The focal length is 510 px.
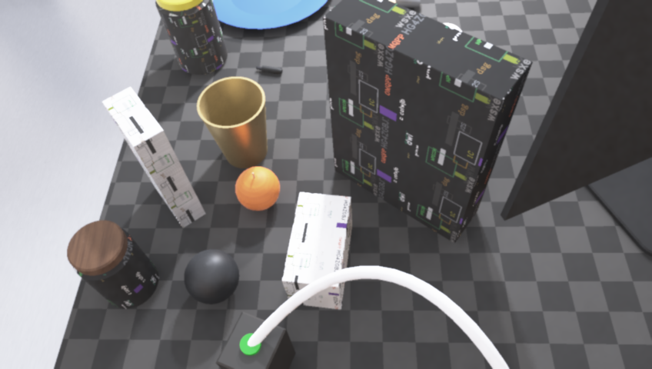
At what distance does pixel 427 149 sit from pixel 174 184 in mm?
312

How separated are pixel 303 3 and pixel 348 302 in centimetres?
57.9

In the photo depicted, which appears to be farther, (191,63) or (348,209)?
(191,63)

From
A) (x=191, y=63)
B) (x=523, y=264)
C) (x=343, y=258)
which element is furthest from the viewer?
(x=191, y=63)

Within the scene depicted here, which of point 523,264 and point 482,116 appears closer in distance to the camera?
point 482,116

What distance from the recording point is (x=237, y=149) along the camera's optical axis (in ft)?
2.338

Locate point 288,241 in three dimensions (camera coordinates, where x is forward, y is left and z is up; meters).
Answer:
(0.692, 0.050, -0.076)

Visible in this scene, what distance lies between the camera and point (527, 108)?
0.793 m

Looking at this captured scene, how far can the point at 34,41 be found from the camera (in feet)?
7.124

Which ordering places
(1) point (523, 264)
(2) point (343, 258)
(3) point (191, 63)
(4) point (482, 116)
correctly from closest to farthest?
(4) point (482, 116), (2) point (343, 258), (1) point (523, 264), (3) point (191, 63)

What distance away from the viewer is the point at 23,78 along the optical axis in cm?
205.4

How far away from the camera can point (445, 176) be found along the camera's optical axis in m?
0.580

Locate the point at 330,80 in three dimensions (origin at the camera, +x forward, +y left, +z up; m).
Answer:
(0.592, -0.006, 0.120)

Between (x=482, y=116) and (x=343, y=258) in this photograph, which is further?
(x=343, y=258)

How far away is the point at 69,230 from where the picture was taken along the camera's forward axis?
165.2 centimetres

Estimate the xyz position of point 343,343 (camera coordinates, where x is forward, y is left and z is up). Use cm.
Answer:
(61.3, -2.1, -19.0)

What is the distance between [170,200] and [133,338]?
175mm

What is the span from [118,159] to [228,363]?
0.411 meters

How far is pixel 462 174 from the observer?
1.830 feet

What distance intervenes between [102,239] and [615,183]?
660 millimetres

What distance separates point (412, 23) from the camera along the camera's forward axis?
0.507 meters

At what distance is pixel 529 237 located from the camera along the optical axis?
67.4cm

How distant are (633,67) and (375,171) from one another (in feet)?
1.107
